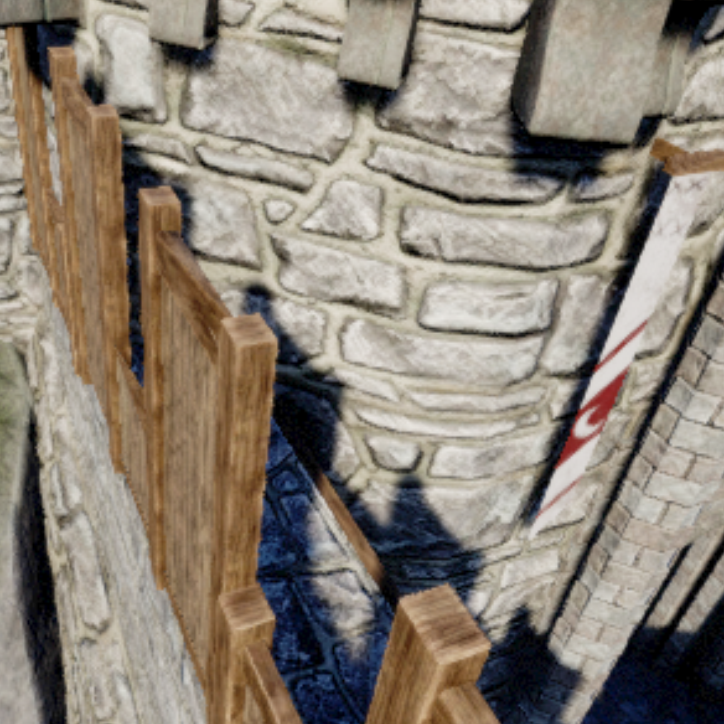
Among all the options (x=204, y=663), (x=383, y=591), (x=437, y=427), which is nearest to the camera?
(x=204, y=663)

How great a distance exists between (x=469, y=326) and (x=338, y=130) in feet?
4.54

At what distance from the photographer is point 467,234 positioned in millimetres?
4496

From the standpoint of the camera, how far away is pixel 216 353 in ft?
8.35

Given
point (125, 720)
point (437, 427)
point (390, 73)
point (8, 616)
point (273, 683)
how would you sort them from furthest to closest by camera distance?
point (8, 616), point (125, 720), point (437, 427), point (390, 73), point (273, 683)

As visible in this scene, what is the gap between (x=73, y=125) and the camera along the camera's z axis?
4252 mm

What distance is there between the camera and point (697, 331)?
17.9 ft

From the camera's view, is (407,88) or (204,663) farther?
(407,88)

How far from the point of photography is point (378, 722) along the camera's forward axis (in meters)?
1.78

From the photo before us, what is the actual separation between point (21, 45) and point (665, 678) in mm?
9753

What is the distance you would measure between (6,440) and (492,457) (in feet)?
15.3

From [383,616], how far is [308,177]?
244cm

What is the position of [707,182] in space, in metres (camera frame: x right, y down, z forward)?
(1.82, -0.95, 4.49)

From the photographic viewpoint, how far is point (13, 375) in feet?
24.9

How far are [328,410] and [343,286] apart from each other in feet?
3.17

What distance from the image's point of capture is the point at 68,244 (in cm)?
490

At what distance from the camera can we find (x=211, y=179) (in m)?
4.75

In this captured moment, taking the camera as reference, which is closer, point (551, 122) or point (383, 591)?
point (551, 122)

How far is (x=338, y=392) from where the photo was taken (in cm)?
530

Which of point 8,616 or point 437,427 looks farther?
point 8,616

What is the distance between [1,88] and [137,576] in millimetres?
4188

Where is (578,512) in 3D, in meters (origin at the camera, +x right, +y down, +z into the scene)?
(1.72, 1.24, 6.58)

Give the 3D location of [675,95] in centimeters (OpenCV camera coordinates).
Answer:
(150, -129, 410)
